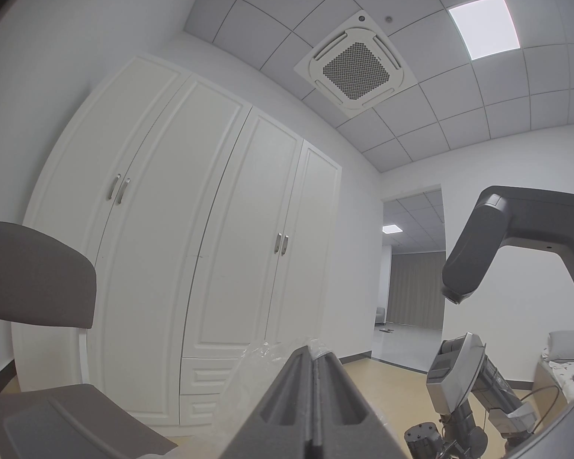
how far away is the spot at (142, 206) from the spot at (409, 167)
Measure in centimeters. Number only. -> 322
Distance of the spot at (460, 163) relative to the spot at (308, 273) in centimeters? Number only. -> 256
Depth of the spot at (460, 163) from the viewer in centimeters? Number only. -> 189
